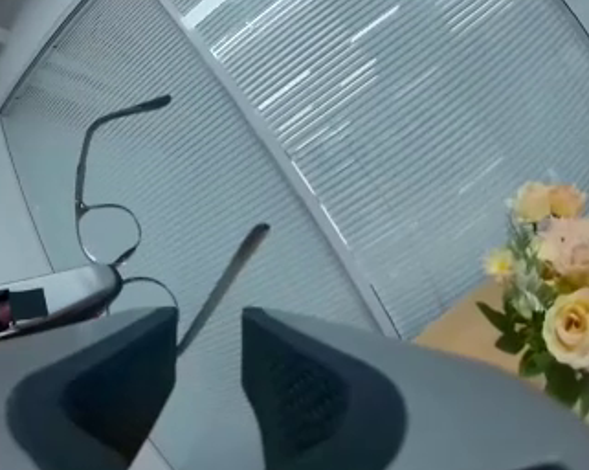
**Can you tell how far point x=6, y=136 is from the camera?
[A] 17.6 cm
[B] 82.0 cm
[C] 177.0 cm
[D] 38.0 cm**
B

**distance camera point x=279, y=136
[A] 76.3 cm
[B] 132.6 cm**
A

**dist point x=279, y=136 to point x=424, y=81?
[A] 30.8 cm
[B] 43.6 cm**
B

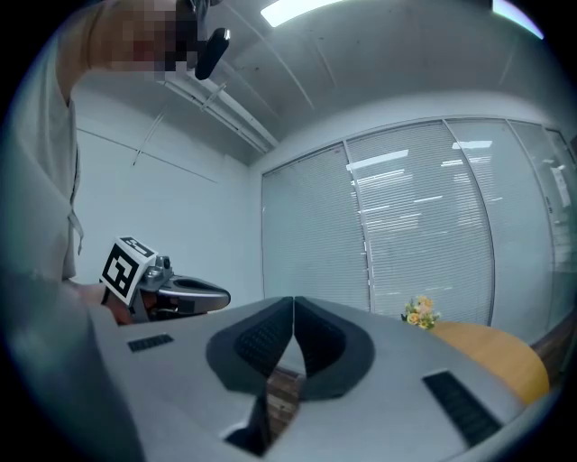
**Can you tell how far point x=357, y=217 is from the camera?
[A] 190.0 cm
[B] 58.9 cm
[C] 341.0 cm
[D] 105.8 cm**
D

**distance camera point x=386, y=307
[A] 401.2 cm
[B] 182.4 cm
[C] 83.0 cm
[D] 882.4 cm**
C

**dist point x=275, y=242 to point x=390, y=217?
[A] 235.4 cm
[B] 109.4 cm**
B

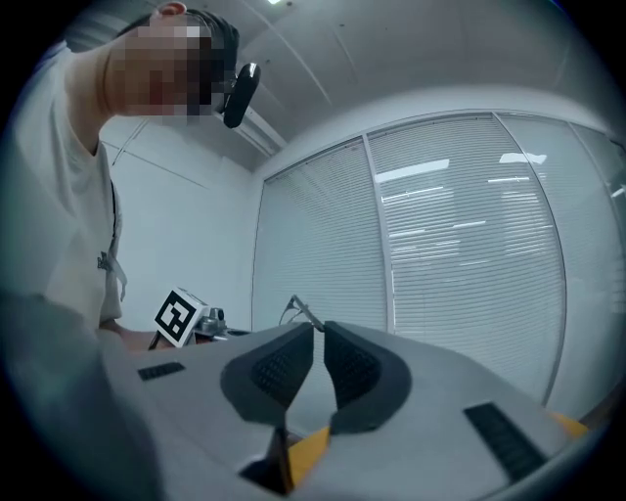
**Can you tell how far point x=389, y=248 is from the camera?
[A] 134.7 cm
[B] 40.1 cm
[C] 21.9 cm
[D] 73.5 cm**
D

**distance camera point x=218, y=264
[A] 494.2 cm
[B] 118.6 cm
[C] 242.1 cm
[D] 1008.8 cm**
B

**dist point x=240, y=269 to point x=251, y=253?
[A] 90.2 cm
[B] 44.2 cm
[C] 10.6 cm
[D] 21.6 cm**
D

